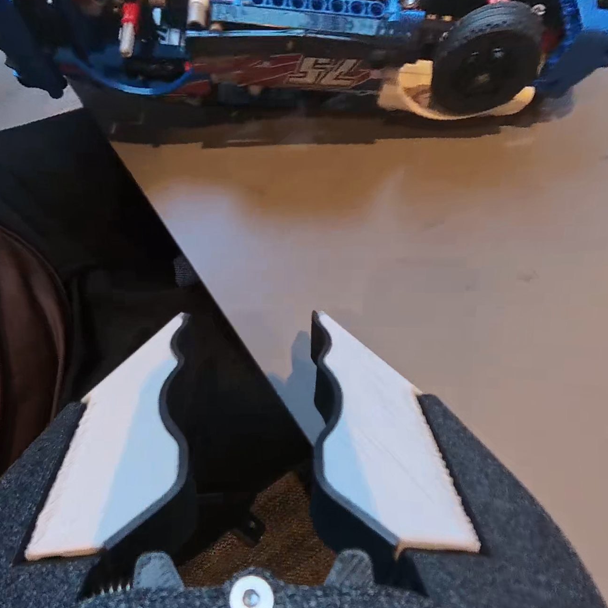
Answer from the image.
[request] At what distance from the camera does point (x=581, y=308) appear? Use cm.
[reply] 20.0 centimeters
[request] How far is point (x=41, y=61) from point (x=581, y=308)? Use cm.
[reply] 28.2 centimeters
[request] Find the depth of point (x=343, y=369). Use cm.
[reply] 10.5 centimeters
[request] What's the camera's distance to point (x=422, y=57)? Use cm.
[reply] 20.0 centimeters
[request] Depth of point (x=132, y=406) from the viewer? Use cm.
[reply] 8.3 centimeters
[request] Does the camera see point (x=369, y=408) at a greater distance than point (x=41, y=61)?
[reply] no
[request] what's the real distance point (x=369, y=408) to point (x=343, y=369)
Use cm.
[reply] 1.6 centimeters
